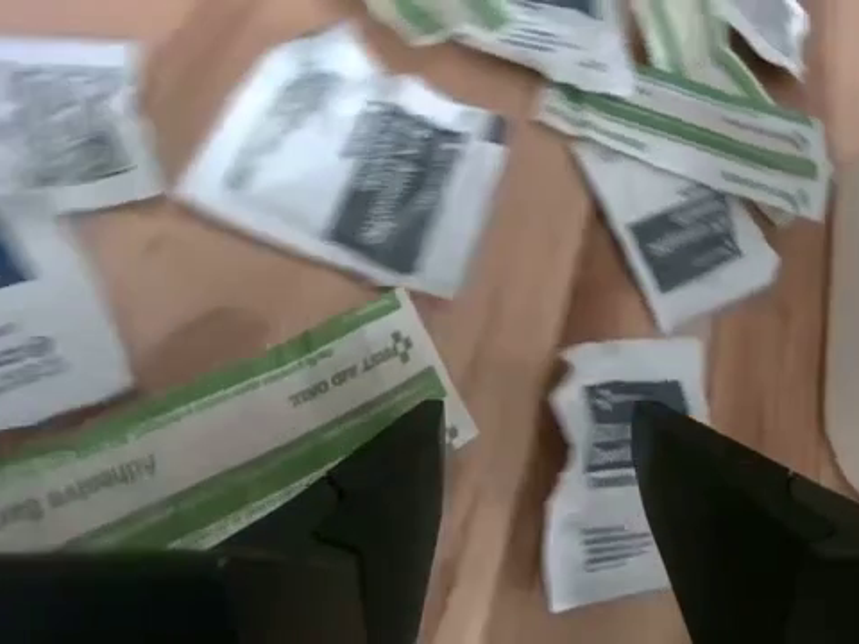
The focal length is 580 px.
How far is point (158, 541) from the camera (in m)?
0.088
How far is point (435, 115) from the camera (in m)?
0.129
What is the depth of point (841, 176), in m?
0.193
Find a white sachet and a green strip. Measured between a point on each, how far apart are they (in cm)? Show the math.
White sachet: at (602, 557), depth ≈ 12.0 cm
Green strip: at (165, 521), depth ≈ 8.9 cm
Difference across the image ≈ 7.6 cm
Depth difference = 12.0 − 8.9 = 3.1 cm
Total distance = √(difference across the image² + depth difference²) = √(7.6² + 3.1²) = 8.2 cm
